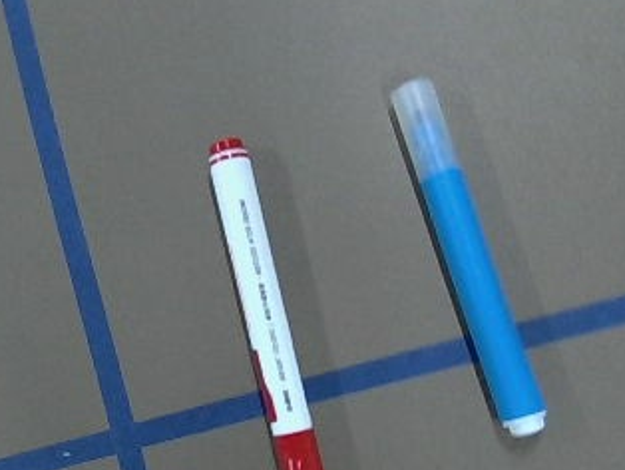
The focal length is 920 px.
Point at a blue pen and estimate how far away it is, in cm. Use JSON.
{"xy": [478, 287], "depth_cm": 32.2}
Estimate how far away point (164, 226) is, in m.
0.361
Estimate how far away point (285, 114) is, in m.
0.353
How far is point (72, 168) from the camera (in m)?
0.370
